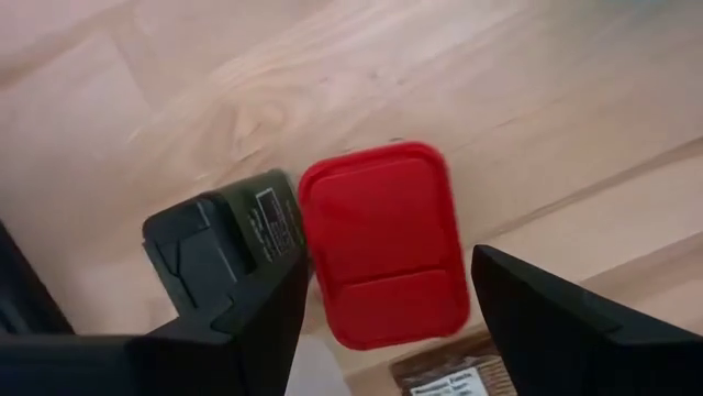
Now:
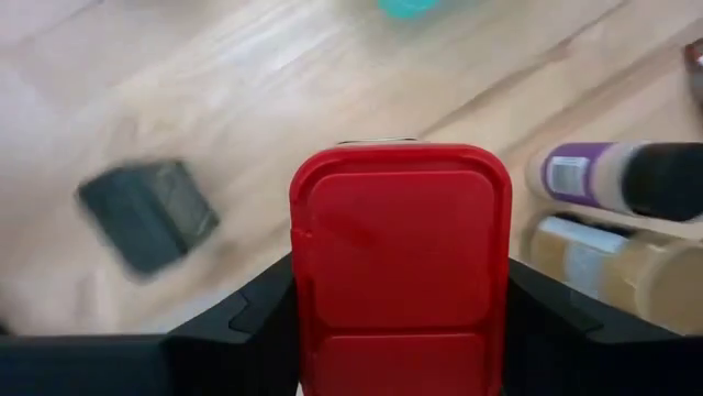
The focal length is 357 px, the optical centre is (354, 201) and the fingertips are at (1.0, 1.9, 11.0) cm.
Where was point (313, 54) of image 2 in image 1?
[478, 42]
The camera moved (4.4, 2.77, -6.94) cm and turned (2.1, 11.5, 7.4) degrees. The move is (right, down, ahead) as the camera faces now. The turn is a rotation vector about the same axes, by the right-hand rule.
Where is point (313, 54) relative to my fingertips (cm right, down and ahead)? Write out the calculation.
In image 1: (478, 42)
Lens distortion: small
Corrected for the turn = (478, 42) rotated by (-2.1, -11.5, -7.4) degrees = (382, 54)
Disparity in x = 382 - 313 = 69 px
Pixels from centre = 382 - 354 = 28 px
Depth = (focal length · move right - pixels from centre · move ahead) / disparity = (357 · 4.4 - 28 · (-6.94)) / 69 = (1570.8 - (-194.32)) / 69 = 1765.12 / 69 = 25.6 cm
Right of the camera = (x - centre x) · depth / focal length = (313 - 354) · 25.6 / 357 = -2.9 cm
Down from the camera = (y - centre y) · depth / focal length = (54 - 201) · 25.6 / 357 = -10.5 cm
From the fingertips = (right, down, depth) - fingertips = (-2.9, -10.5, 25.6) - (1.0, 1.9, 11.0) = (-3.9, -12.4, 14.6) cm
Would the fingertips close on that exact spot? no
